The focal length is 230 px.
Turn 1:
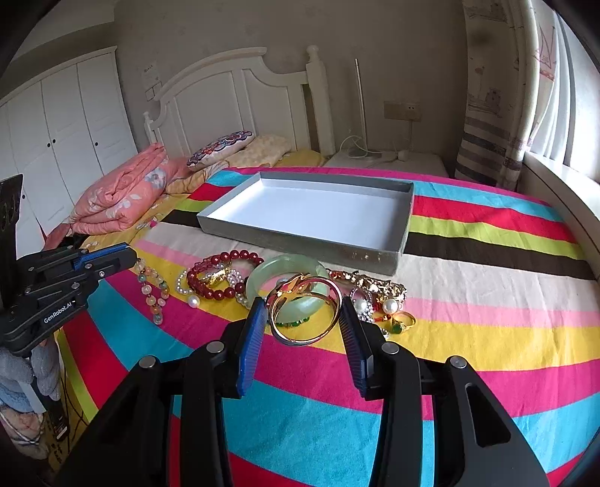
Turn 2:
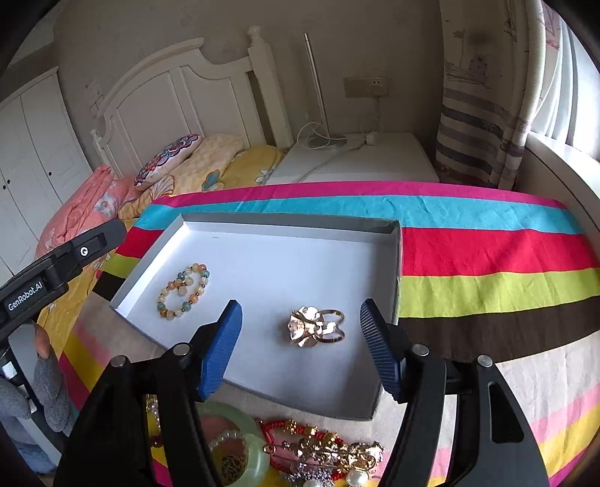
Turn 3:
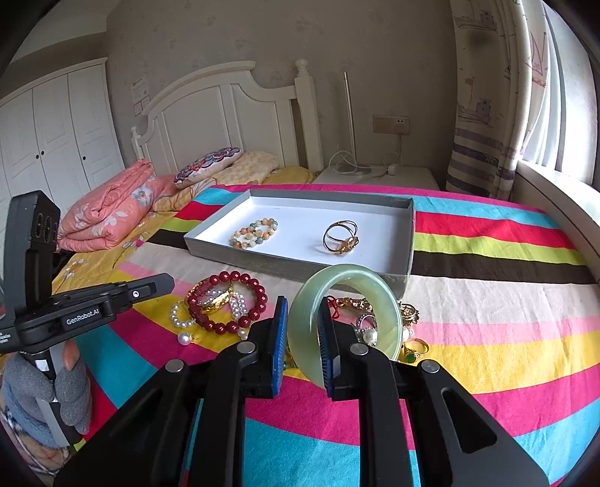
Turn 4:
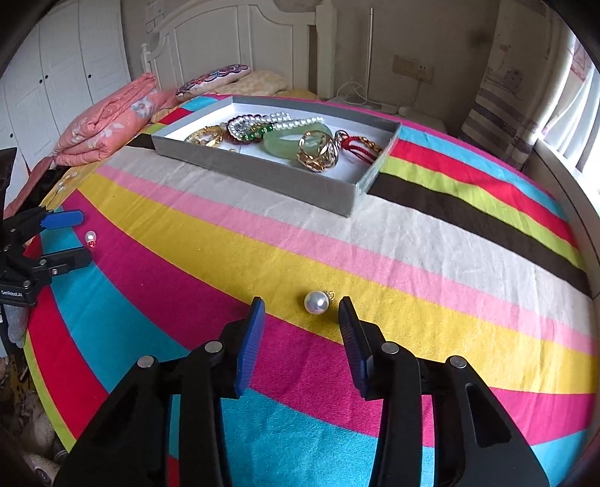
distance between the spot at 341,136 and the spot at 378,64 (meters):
0.877
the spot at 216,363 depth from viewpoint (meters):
0.070
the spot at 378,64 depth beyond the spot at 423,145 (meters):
0.460
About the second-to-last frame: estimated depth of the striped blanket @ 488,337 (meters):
0.142
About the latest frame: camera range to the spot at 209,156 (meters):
0.207
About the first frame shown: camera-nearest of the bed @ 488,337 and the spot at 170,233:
bed @ 488,337
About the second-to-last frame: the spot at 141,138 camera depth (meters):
1.364
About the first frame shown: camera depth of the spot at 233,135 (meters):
1.006
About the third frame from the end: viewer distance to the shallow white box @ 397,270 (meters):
0.163
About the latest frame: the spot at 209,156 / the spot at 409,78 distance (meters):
0.979
